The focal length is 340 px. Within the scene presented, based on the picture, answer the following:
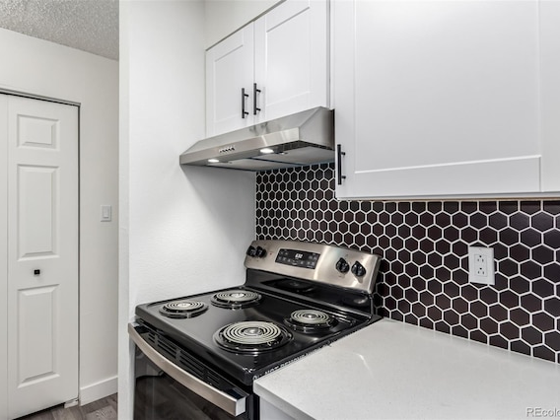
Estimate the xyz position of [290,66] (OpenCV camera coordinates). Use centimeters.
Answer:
(4, -53, 125)

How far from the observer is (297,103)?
1.23 m

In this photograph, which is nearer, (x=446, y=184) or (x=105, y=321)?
(x=446, y=184)

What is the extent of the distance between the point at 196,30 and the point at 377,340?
1.61m

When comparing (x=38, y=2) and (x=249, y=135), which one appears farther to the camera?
(x=38, y=2)

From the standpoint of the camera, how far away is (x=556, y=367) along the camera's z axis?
3.15 feet

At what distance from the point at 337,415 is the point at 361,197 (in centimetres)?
60

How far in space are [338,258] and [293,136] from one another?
627mm

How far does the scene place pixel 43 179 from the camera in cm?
218

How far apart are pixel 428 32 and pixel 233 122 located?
0.86m

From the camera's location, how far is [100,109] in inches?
94.4

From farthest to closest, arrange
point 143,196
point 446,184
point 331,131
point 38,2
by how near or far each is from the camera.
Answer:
point 38,2 → point 143,196 → point 331,131 → point 446,184

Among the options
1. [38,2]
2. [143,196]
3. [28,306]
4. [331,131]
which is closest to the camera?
[331,131]

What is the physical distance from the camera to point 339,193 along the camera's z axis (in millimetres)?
1113

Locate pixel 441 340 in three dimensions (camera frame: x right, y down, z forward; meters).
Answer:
(0.54, 0.43, 1.14)

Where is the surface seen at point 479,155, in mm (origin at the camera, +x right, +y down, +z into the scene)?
(474, -130, 818)

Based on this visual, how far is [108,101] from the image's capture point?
2.44 metres

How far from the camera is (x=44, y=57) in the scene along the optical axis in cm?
216

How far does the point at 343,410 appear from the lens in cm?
74

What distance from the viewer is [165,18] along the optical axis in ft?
5.16

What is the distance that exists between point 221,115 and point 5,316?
184 cm

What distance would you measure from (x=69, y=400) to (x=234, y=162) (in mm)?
2079
